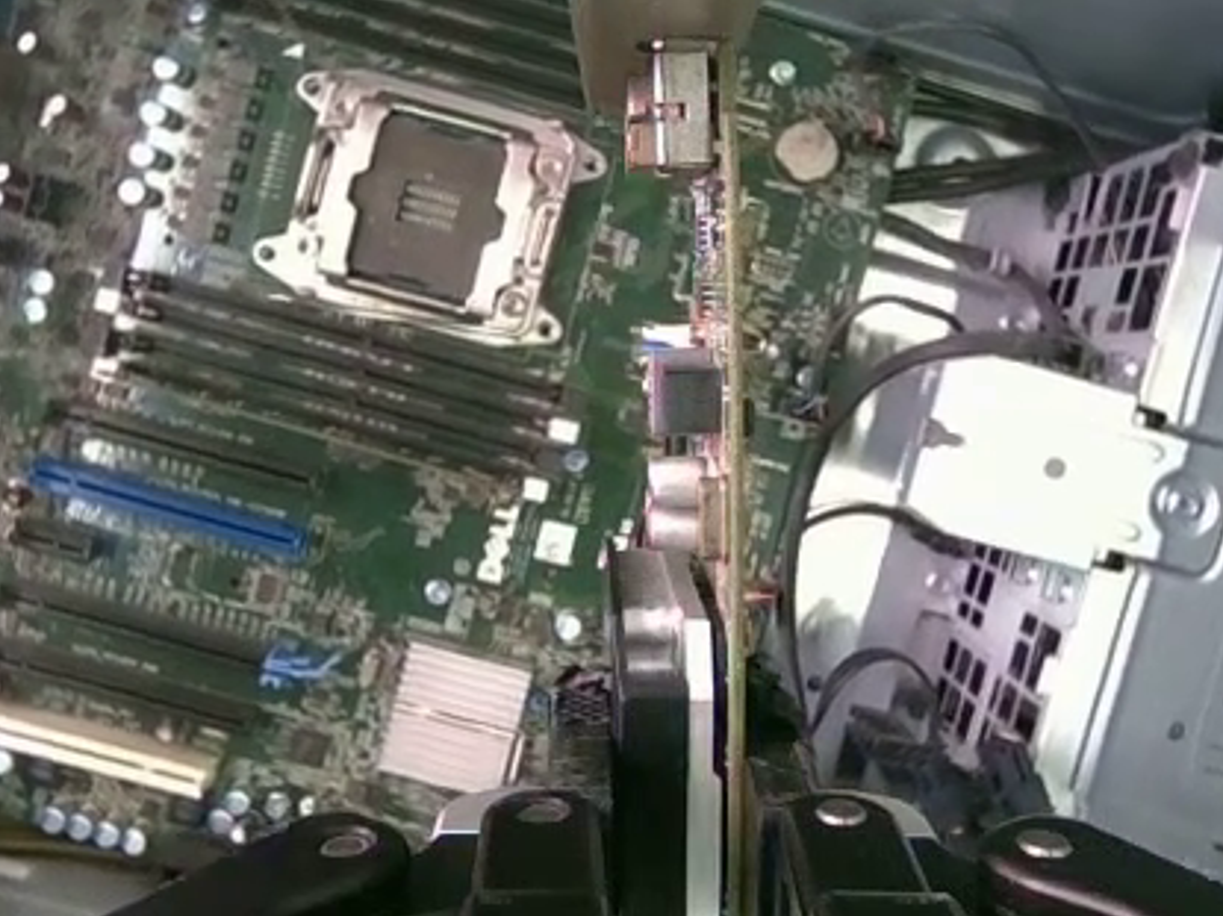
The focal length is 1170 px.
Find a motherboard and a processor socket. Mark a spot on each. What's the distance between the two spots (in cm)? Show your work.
Motherboard: pixel (302, 287), depth: about 37.7 cm
Processor socket: pixel (431, 192), depth: about 37.7 cm
Difference across the image: about 5.2 cm
Depth difference = 37.7 - 37.7 = 0.0 cm
Total distance = sqrt(difference across the image^2 + depth difference^2) = sqrt(5.2^2 + 0.0^2) = 5.2 cm
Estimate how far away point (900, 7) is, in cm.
34.5
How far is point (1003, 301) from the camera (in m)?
0.40
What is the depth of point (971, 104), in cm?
39.7
